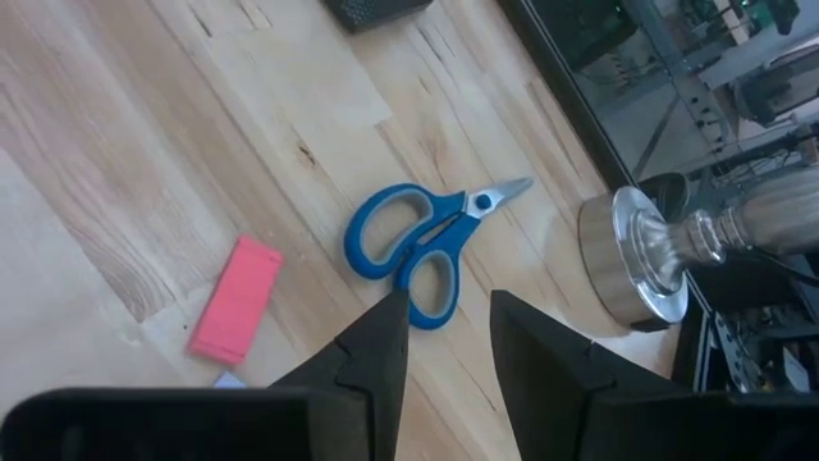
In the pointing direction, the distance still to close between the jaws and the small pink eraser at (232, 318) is 39 mm.
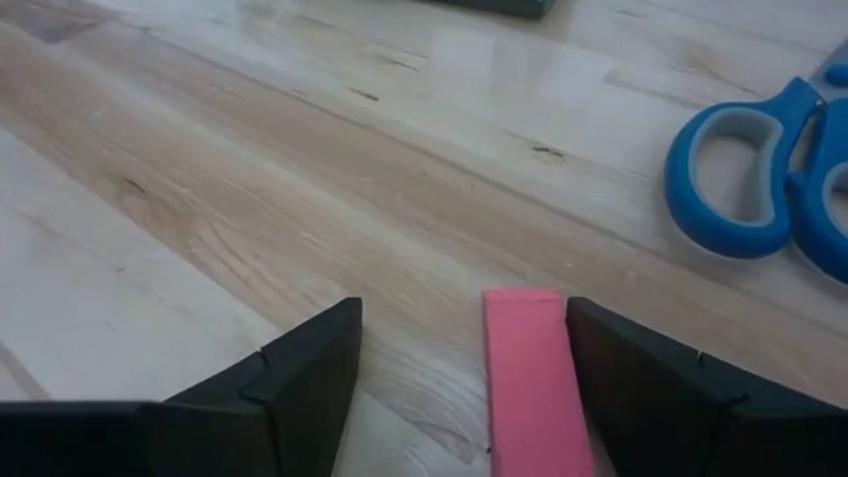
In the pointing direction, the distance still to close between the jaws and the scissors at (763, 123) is 25 mm.
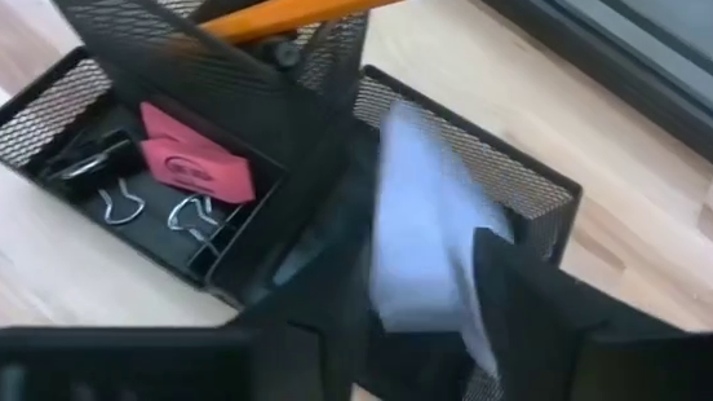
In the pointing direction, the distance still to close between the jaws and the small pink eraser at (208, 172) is 63 mm.
